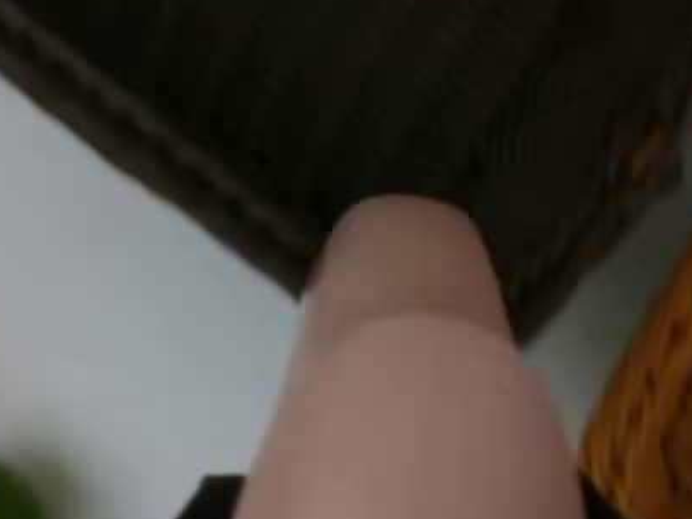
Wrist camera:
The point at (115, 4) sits 31.2 cm from the camera.
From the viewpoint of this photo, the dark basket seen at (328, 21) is 31.4 cm away.
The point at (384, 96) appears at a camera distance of 31.2 cm.
